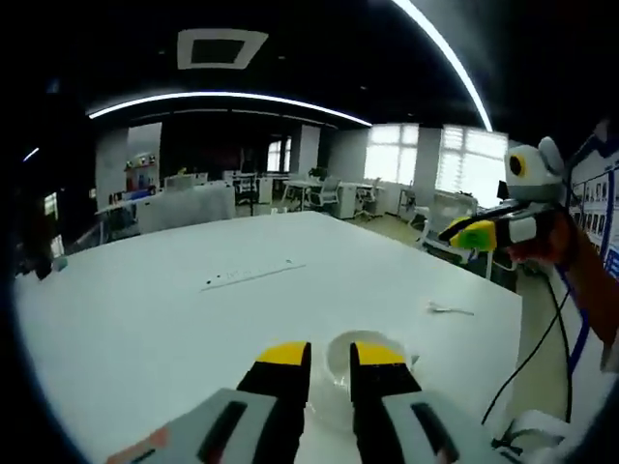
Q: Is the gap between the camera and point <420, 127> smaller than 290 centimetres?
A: nope
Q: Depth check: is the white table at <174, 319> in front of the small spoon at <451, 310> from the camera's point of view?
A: yep
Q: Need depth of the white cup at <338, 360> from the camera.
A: Estimated at 22.2 centimetres.
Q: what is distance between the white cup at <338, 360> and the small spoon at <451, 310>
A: Approximately 32.8 centimetres.
